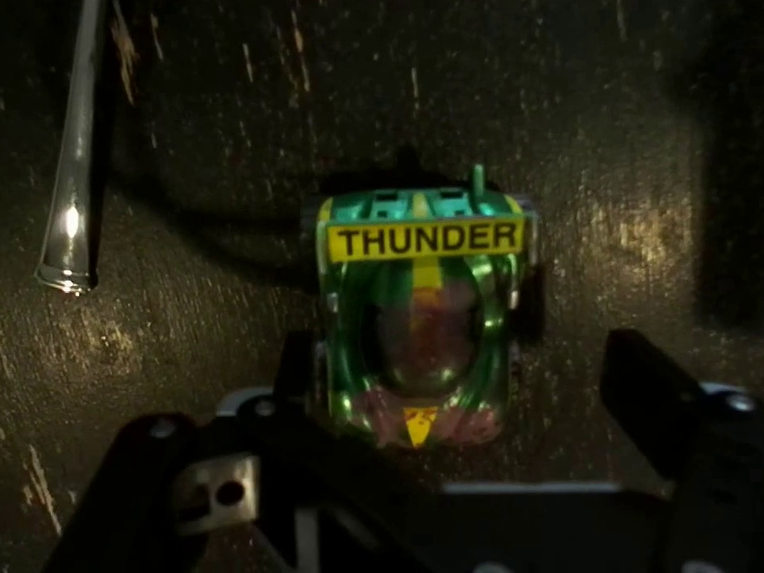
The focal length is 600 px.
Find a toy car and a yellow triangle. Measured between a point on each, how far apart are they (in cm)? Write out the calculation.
Toy car: pixel (424, 251), depth ≈ 14.4 cm
Yellow triangle: pixel (420, 417), depth ≈ 16.0 cm
Gap across the image ≈ 4.4 cm
Depth gap = 16.0 - 14.4 = 1.6 cm
Distance = sqrt(gap across the image^2 + depth gap^2) = sqrt(4.4^2 + 1.6^2) = 4.7 cm
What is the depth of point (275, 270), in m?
0.190
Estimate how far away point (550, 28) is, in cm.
17.1
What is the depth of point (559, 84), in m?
0.175
